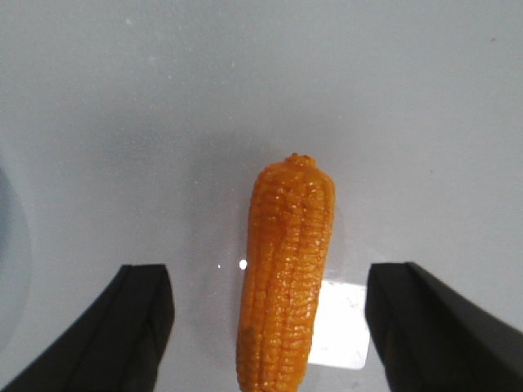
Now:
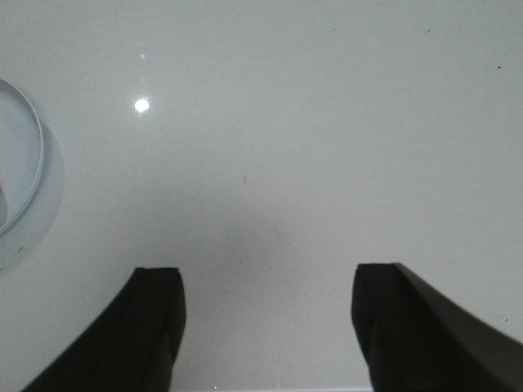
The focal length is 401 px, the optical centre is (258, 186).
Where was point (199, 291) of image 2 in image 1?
out of view
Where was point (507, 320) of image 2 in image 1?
out of view
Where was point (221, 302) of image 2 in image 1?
out of view
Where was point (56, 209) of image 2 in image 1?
[17, 313]
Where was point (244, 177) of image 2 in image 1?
hidden
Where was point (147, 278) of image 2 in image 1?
on the gripper
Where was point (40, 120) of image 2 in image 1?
out of view
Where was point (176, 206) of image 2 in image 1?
[195, 329]
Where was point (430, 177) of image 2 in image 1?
out of view
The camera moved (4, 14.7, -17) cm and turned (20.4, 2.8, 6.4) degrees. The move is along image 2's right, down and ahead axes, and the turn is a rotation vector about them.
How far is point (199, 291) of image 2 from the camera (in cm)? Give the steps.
Same point in image 1: out of view, so can't triangulate
Depth by eye ≈ 33.7 cm
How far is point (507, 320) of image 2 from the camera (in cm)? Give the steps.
Same point in image 1: out of view, so can't triangulate
Depth by eye ≈ 33.2 cm
